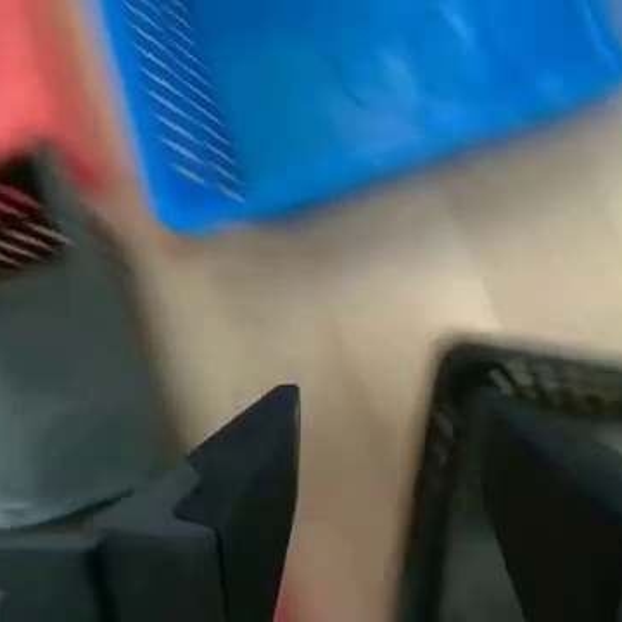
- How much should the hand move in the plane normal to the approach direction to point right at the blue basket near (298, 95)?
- 26 millimetres left / 58 millimetres up.
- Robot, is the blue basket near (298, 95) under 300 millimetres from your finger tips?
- Yes.
